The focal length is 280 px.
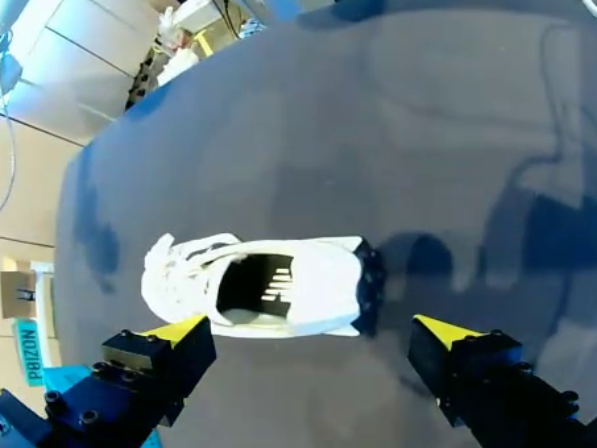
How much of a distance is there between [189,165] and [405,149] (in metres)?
0.30

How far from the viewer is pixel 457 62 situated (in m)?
0.23

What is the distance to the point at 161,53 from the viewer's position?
6.901ft

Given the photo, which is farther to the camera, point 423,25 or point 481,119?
point 423,25

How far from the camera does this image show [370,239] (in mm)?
255

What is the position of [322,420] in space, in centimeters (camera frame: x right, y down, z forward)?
(2.2, 21.1, 24.3)

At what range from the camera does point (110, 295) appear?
45.6 cm

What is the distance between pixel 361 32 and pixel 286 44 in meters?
0.11

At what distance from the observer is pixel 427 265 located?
227 mm

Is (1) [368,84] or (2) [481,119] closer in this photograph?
(2) [481,119]

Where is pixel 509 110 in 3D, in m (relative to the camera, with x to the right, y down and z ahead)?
(0.213, -0.115, 0.205)

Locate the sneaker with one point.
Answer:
[260, 285]

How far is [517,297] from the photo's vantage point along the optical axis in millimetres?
184

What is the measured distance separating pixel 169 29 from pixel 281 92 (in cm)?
234.3

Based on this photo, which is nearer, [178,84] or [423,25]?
[423,25]

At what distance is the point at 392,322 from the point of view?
23.3 centimetres

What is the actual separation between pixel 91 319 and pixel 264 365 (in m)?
0.50

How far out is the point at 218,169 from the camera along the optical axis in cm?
35.8
